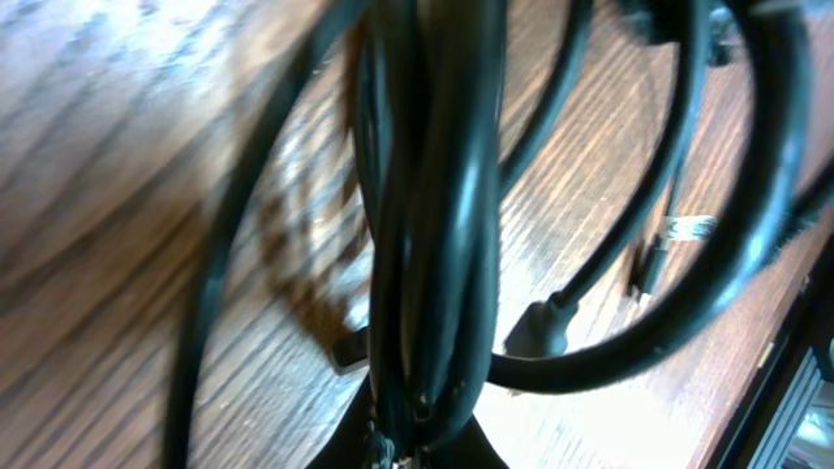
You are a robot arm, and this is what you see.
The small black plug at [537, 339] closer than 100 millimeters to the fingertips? Yep.
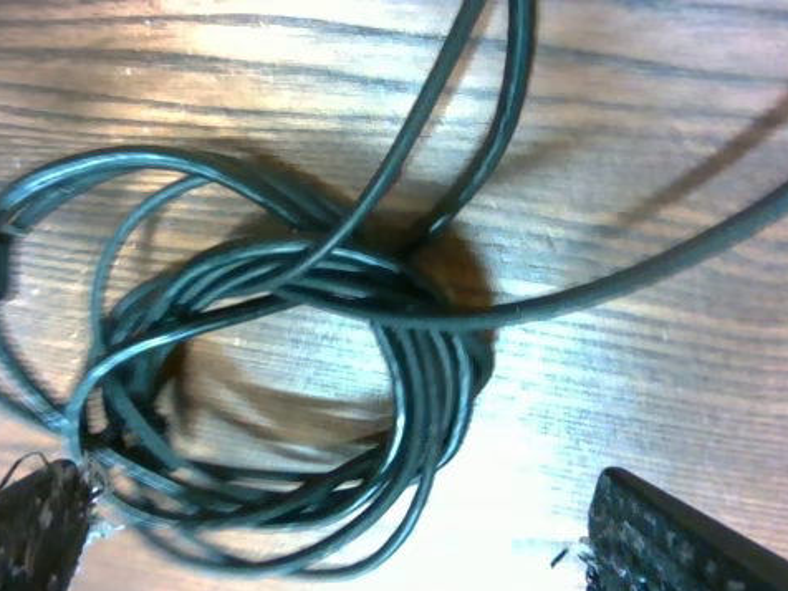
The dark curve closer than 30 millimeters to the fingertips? Nope.
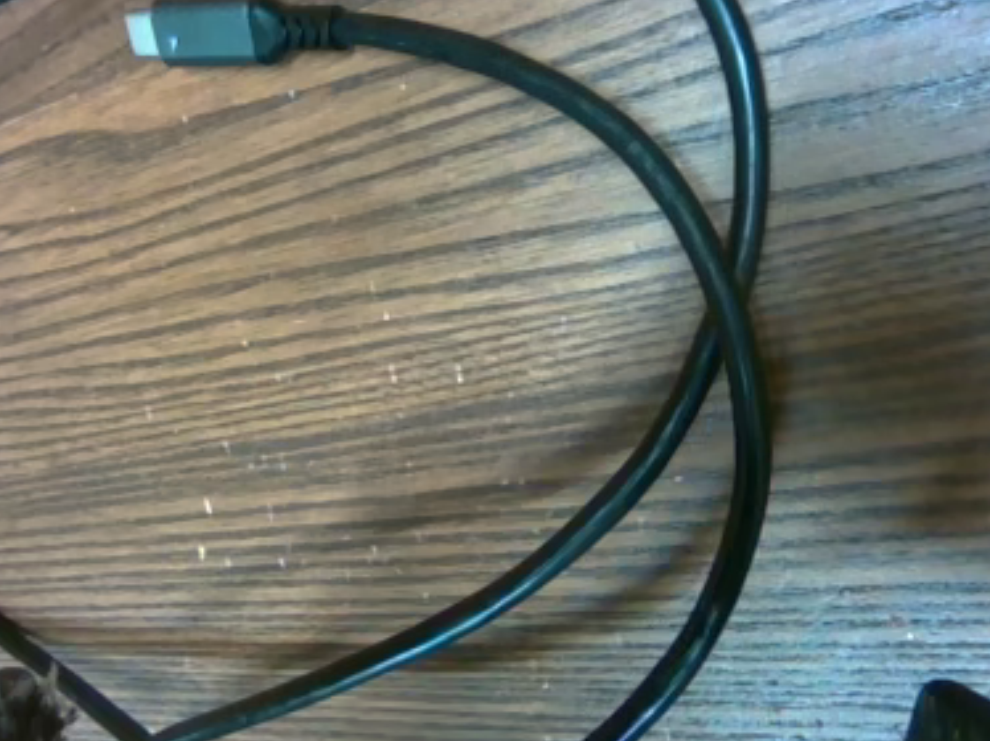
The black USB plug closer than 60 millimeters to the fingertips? Nope.
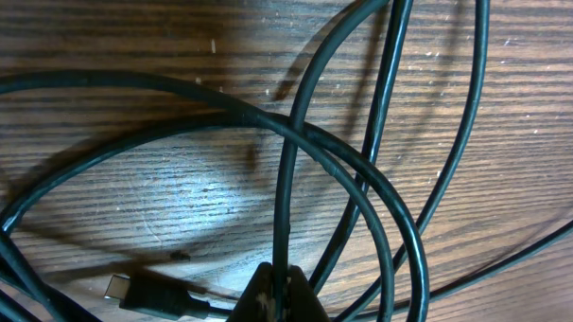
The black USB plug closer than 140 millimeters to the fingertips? Yep.
